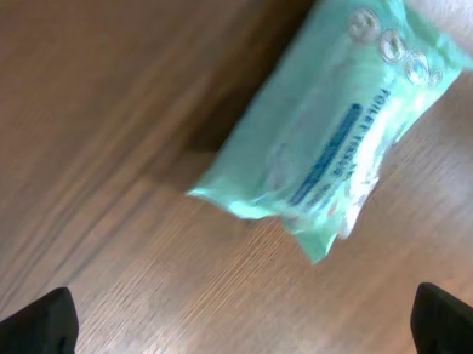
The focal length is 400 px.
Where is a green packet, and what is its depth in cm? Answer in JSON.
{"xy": [371, 63], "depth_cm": 15.4}
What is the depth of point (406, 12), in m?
0.161
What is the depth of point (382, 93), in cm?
15.7
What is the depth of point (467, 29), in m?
0.216
